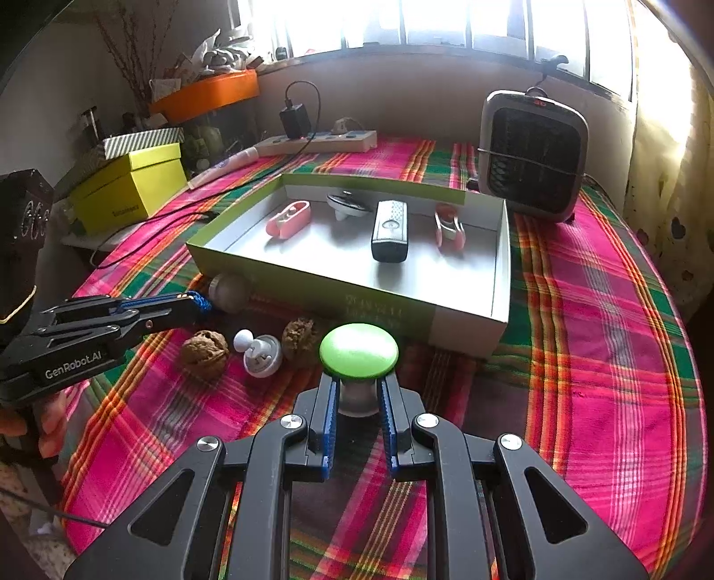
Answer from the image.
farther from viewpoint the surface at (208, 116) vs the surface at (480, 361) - The surface at (208, 116).
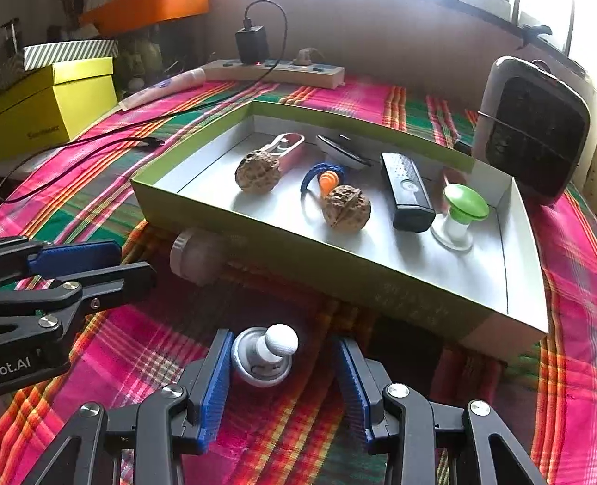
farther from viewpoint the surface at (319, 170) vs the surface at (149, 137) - The surface at (149, 137).
